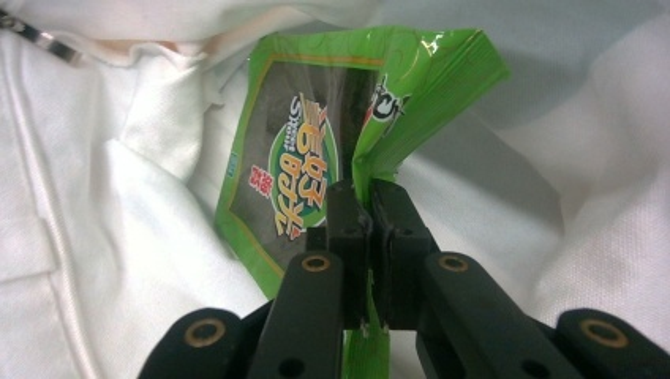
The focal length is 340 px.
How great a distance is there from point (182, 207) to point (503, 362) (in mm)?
163

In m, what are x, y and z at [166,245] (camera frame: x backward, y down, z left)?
(-0.171, 0.028, 0.084)

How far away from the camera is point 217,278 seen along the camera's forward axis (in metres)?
0.161

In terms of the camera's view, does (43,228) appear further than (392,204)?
Yes

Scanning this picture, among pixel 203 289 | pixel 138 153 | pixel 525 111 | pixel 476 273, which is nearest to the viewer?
pixel 476 273

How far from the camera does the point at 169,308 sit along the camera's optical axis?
0.166m

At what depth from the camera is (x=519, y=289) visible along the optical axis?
15.1 cm

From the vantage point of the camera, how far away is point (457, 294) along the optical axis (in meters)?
0.061

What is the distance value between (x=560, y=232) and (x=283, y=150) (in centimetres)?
12.3

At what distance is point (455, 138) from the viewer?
171 mm

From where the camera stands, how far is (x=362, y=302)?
0.264 ft

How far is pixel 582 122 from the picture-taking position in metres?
0.122

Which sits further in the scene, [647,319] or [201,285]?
[201,285]

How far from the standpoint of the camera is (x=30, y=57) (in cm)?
17.3

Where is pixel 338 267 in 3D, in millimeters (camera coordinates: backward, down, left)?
(-69, 16, -1)

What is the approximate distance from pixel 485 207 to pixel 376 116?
0.100 metres

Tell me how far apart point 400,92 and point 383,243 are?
0.123 ft
